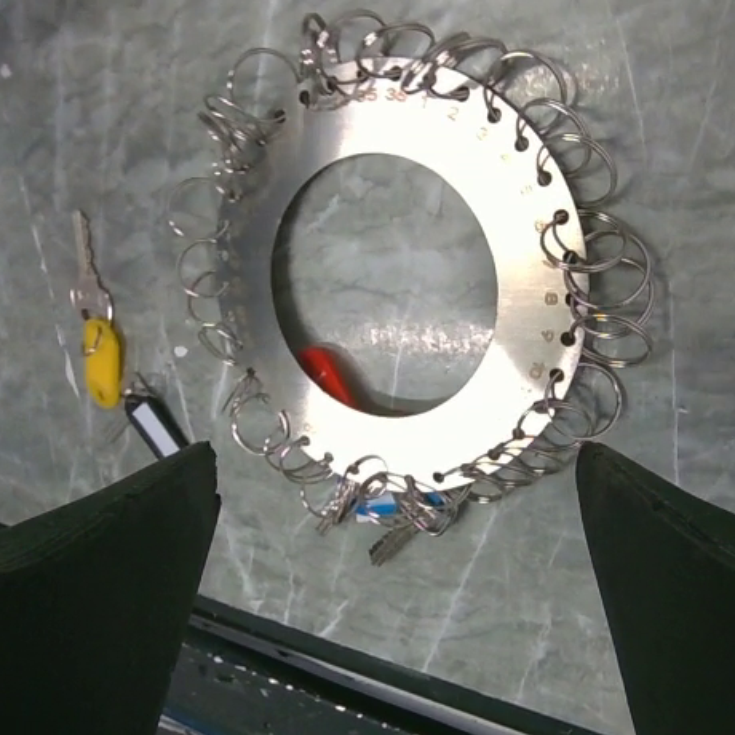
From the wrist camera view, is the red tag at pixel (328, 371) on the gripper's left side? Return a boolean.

true

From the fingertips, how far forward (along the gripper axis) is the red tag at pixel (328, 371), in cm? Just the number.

6.8

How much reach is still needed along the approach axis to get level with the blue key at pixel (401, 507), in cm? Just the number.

3.3

